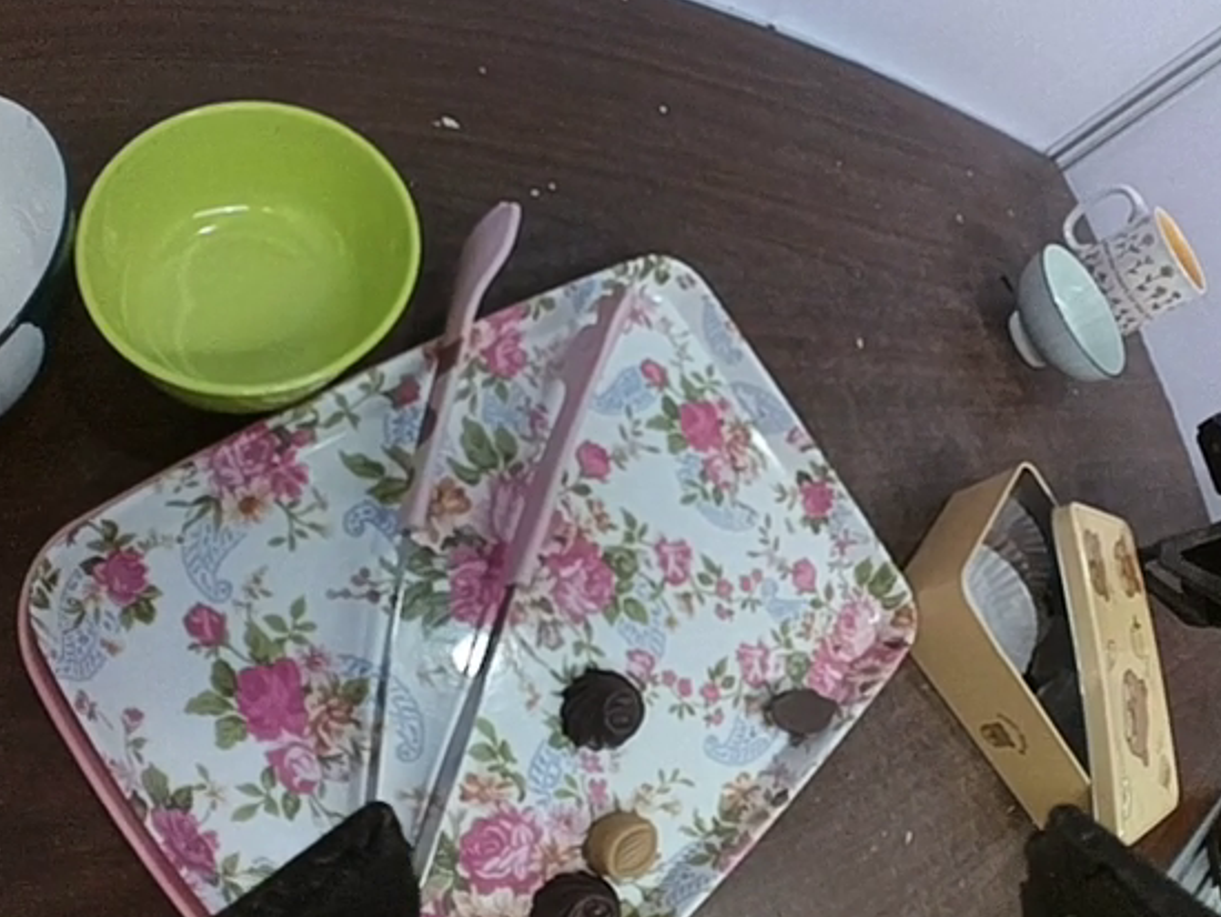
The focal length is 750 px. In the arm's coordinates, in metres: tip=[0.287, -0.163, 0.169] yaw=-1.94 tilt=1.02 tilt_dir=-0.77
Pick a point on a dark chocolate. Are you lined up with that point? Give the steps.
Dark chocolate: pixel (800, 713)
Spot straight below the gripper: (454, 825)
Gap right in the picture: about 0.131 m
Gap up in the picture: about 0.051 m
Picture right, in the arm's axes = (cos(yaw), sin(yaw)) = (cos(-1.94), sin(-1.94)) = (-0.361, -0.933)
Picture up, in the arm's axes = (-sin(yaw), cos(yaw)) = (0.933, -0.361)
Move = gap right * picture right + gap up * picture up = 0.131 * (-0.361, -0.933) + 0.051 * (0.933, -0.361) = (0.000, -0.141) m
Goal = tip + move = (0.287, -0.163) + (0.000, -0.141) = (0.287, -0.304) m
Length of the move = sqrt(0.000^2 + (-0.141)^2) = 0.141 m
Lined up (within 0.02 m)? 0.141 >= 0.02, so no
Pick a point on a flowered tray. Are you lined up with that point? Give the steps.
Flowered tray: pixel (203, 616)
Spot straight below the gripper: (454, 825)
Gap right in the picture: about -0.089 m
Gap up in the picture: about 0.050 m
Picture right, in the arm's axes = (cos(yaw), sin(yaw)) = (cos(-1.94), sin(-1.94)) = (-0.361, -0.933)
Picture up, in the arm's axes = (-sin(yaw), cos(yaw)) = (0.933, -0.361)
Move = gap right * picture right + gap up * picture up = -0.089 * (-0.361, -0.933) + 0.050 * (0.933, -0.361) = (0.079, 0.065) m
Goal = tip + move = (0.287, -0.163) + (0.079, 0.065) = (0.366, -0.098) m
Length of the move = sqrt(0.079^2 + 0.065^2) = 0.102 m
Lined up (within 0.02 m)? 0.102 >= 0.02, so no
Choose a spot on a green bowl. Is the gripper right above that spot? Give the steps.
Green bowl: pixel (247, 258)
Spot straight below the gripper: (454, 825)
Gap right in the picture: about -0.113 m
Gap up in the picture: about 0.175 m
Picture right, in the arm's axes = (cos(yaw), sin(yaw)) = (cos(-1.94), sin(-1.94)) = (-0.361, -0.933)
Picture up, in the arm's axes = (-sin(yaw), cos(yaw)) = (0.933, -0.361)
Move = gap right * picture right + gap up * picture up = -0.113 * (-0.361, -0.933) + 0.175 * (0.933, -0.361) = (0.204, 0.042) m
Goal = tip + move = (0.287, -0.163) + (0.204, 0.042) = (0.491, -0.121) m
Length of the move = sqrt(0.204^2 + 0.042^2) = 0.208 m
Lined up (within 0.02 m)? 0.208 >= 0.02, so no
